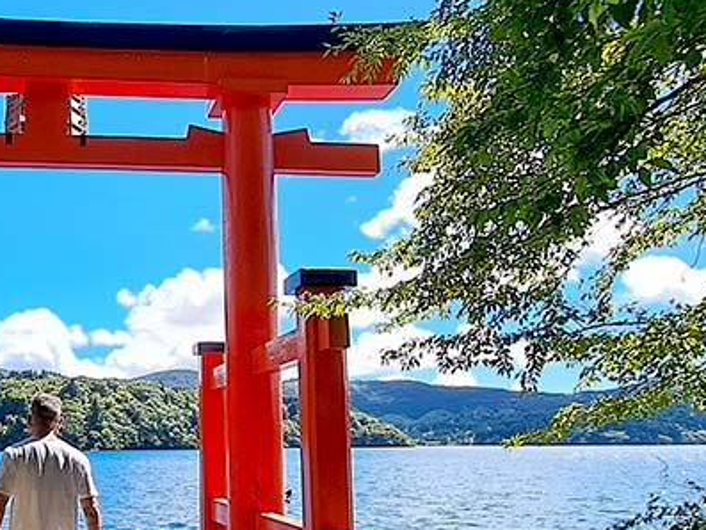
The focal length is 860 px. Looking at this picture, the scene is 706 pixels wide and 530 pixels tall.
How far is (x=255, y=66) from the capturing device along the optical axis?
26.3ft

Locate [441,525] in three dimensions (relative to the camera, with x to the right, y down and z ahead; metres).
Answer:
(1.47, 4.81, 16.22)

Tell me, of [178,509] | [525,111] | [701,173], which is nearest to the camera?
[525,111]

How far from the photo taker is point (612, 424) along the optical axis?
13.4ft

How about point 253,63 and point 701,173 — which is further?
point 253,63

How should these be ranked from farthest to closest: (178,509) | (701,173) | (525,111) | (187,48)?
(178,509), (187,48), (701,173), (525,111)

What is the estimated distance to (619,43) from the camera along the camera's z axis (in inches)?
115

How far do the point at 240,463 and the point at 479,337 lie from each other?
4.16 metres

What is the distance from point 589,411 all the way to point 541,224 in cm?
128

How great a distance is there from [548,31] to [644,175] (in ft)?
1.76

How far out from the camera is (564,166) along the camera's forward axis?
241 centimetres

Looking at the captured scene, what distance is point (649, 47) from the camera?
1.93 metres

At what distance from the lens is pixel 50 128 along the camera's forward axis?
7.55 metres

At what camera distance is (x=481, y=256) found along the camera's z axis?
11.8ft

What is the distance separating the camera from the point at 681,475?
112 feet

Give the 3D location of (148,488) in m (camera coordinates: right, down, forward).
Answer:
(-6.49, 7.01, 25.78)

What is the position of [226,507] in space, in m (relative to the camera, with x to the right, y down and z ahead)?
(-1.28, 2.40, 8.27)

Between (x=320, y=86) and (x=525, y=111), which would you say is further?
(x=320, y=86)

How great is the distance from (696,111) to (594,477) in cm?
3505

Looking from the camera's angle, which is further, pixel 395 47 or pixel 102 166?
pixel 102 166

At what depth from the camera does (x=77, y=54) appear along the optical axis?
741 centimetres

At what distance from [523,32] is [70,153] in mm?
6170

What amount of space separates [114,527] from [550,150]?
1346cm
